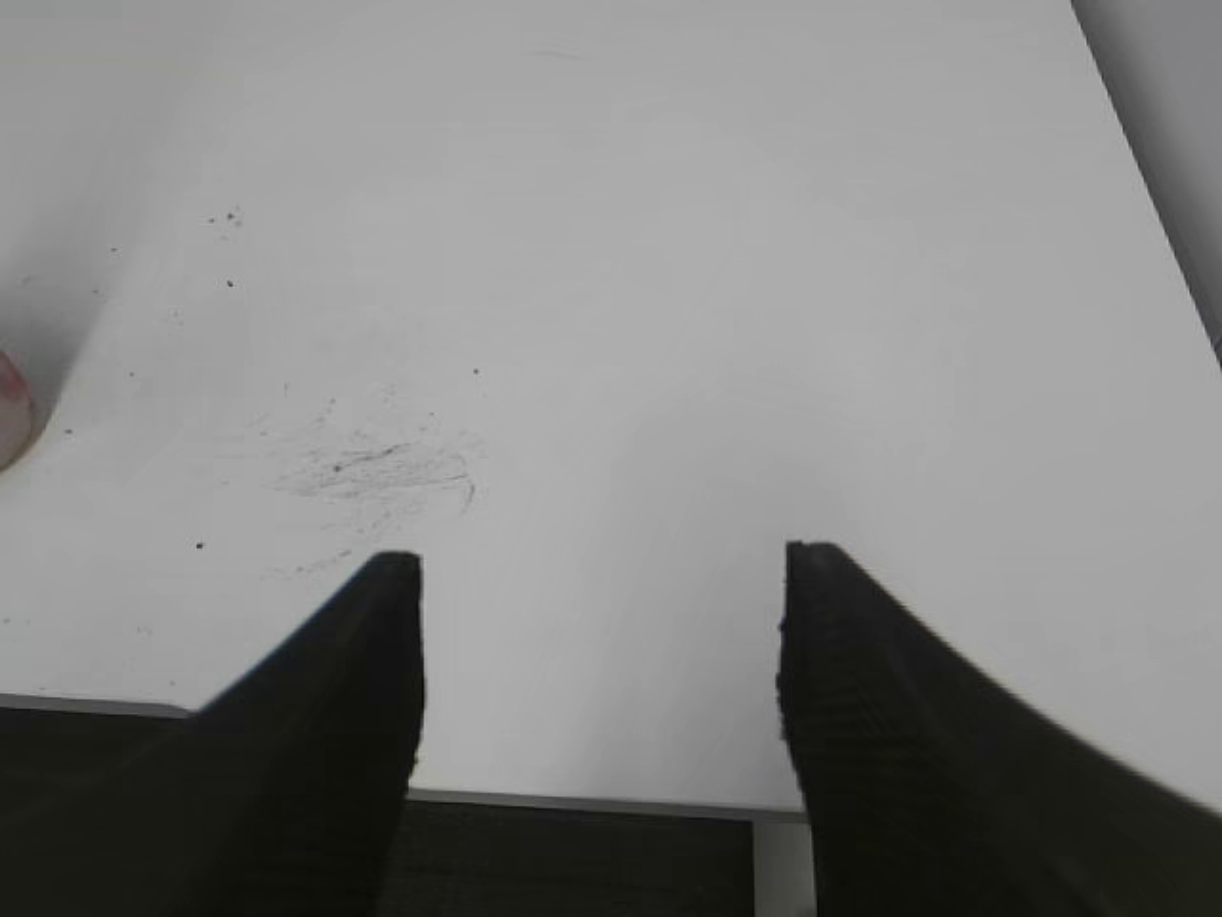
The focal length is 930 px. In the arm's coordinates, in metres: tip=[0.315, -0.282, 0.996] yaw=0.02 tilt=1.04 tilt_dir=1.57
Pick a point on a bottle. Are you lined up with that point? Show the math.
Bottle: at (12, 402)
Going straight down, the gripper lands at: (571, 909)
Gap right in the image ≈ -0.236 m
Gap up in the image ≈ 0.193 m
Image right, in the arm's axes = (cos(yaw), sin(yaw)) = (cos(0.02), sin(0.02)) = (1.000, 0.020)
Image up, in the arm's axes = (-sin(yaw), cos(yaw)) = (-0.020, 1.000)
Move = gap right × image right + gap up × image up = -0.236 × (1.000, 0.020) + 0.193 × (-0.020, 1.000) = (-0.240, 0.188) m
Target = tip + move = (0.315, -0.282) + (-0.240, 0.188) = (0.075, -0.094) m
Length of the move = √((-0.240)² + 0.188²) = 0.305 m
Lined up (within 0.02 m)? 0.305 ≥ 0.02, so no
